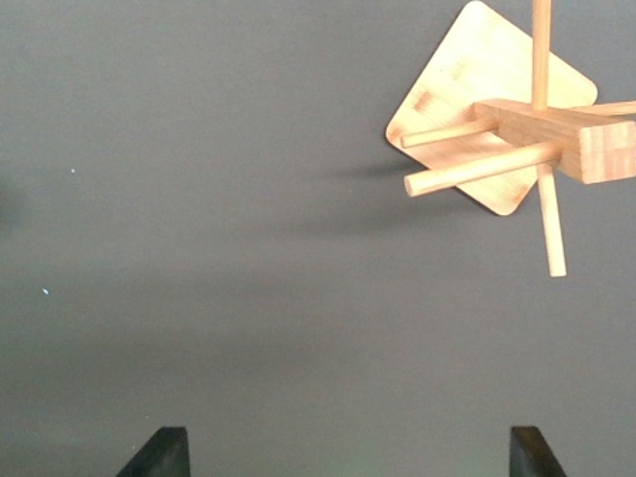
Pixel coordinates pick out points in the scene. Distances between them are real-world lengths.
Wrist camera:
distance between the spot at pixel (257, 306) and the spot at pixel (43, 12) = 37.3 centimetres.
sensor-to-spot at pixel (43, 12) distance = 58.5 centimetres.
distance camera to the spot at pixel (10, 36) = 59.6 centimetres.
